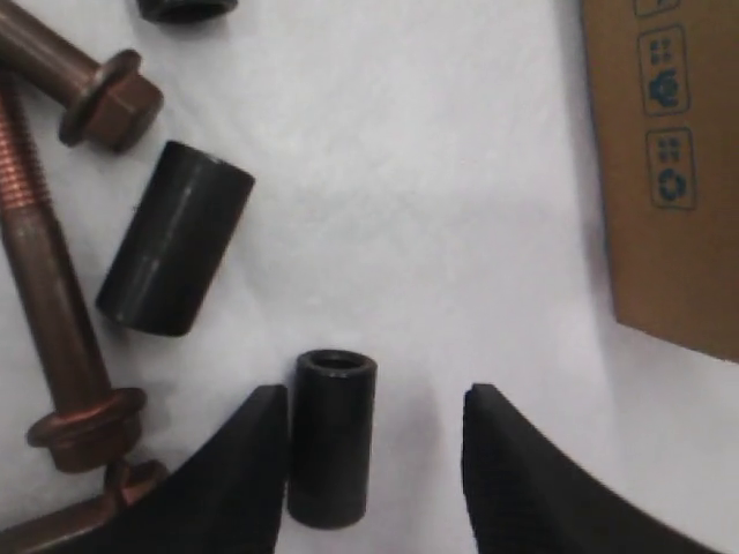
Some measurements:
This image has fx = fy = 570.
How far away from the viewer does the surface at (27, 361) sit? The depth is 10.8 cm.
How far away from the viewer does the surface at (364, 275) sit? The depth is 13.2 cm.
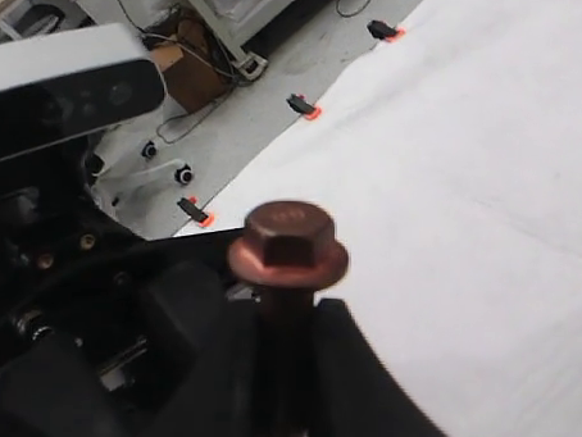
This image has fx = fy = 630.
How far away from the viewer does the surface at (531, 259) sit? The depth is 40.9 cm.
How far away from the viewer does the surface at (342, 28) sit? The depth is 203.3 cm.
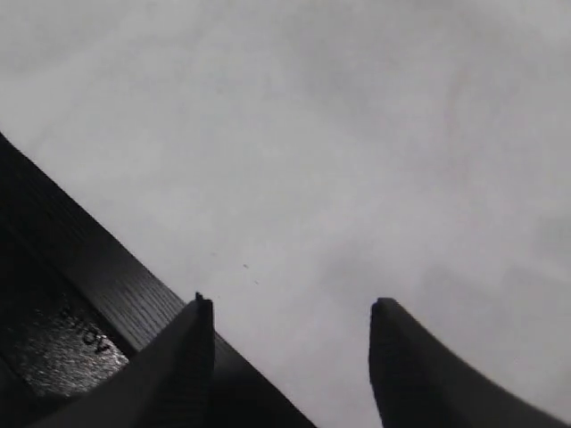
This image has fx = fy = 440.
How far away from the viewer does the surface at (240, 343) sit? The depth is 30.0 cm.
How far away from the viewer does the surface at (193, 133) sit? The depth is 33.8 cm.
